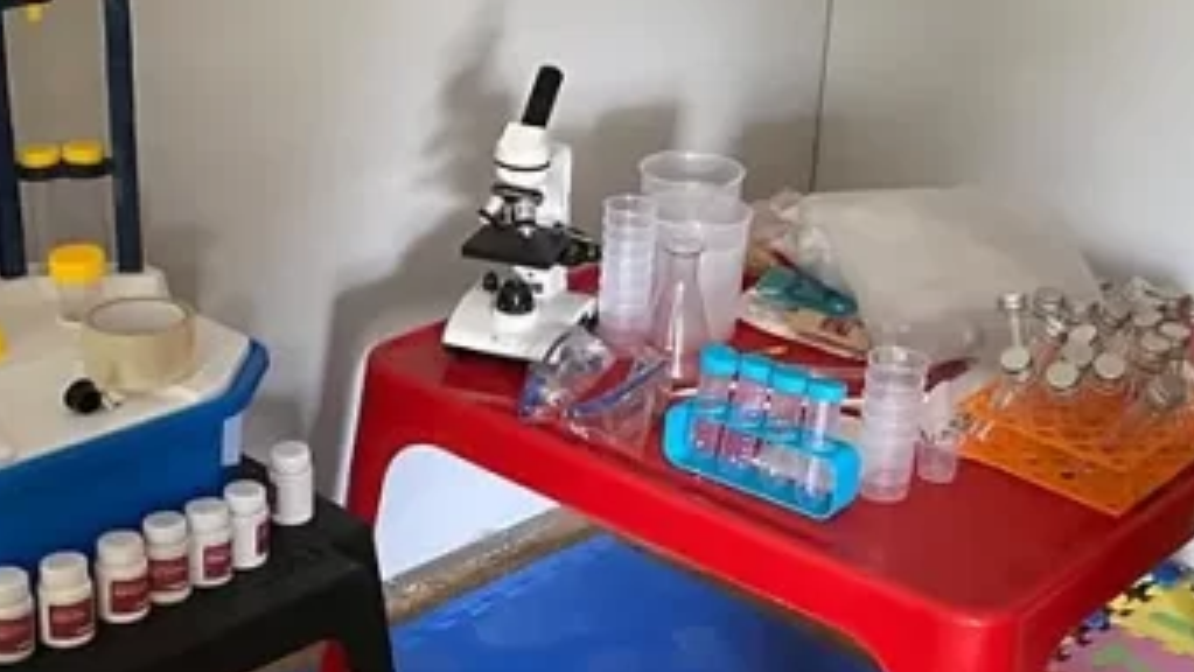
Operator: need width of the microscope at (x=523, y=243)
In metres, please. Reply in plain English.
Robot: The breadth of the microscope at (x=523, y=243) is about 0.108 metres.
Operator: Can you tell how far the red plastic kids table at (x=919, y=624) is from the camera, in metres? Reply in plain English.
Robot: The distance from the camera to the red plastic kids table at (x=919, y=624) is 2.132 metres.
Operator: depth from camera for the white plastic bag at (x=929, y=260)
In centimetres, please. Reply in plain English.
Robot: Seen from the camera, the white plastic bag at (x=929, y=260) lies at a depth of 256.3 centimetres.
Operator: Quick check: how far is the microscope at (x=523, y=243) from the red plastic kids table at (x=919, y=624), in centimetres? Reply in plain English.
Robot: As the crow flies, the microscope at (x=523, y=243) to the red plastic kids table at (x=919, y=624) is 52.8 centimetres.
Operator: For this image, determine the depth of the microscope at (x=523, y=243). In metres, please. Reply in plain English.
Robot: The z-distance from the camera to the microscope at (x=523, y=243) is 2.460 metres.
